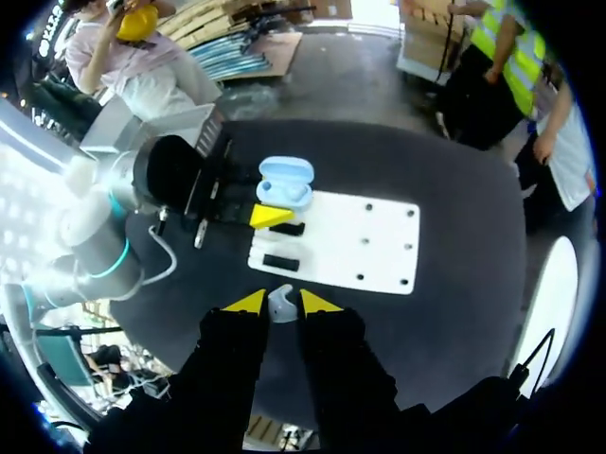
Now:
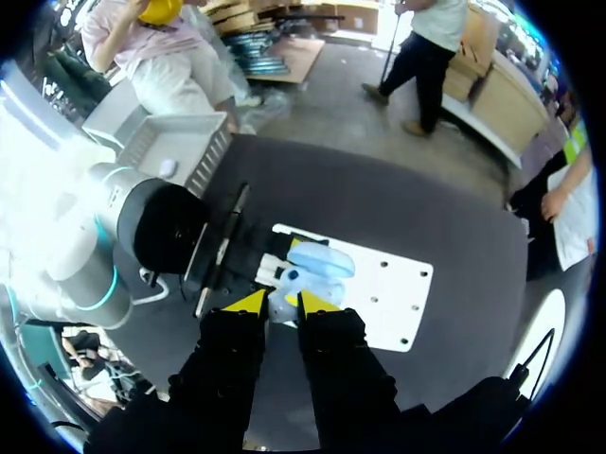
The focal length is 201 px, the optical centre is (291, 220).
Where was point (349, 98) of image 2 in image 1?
[333, 83]
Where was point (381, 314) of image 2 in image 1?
[374, 256]
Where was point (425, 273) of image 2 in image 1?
[412, 212]
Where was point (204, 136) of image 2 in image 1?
[196, 128]
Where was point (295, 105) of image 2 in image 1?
[282, 97]
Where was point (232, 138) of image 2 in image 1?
[222, 126]
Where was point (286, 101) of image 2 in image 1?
[272, 95]
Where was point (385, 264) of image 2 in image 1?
[370, 206]
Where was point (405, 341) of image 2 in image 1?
[405, 282]
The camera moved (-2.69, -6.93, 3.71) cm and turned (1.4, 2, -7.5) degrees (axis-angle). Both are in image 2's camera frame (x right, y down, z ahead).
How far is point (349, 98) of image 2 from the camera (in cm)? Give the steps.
In image 1: (333, 83)
Lens distortion: too large to triangulate
Estimated depth ≈ 135.6 cm
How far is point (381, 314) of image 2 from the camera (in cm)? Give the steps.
In image 1: (374, 256)
Lens distortion: too large to triangulate
Estimated depth ≈ 27.6 cm
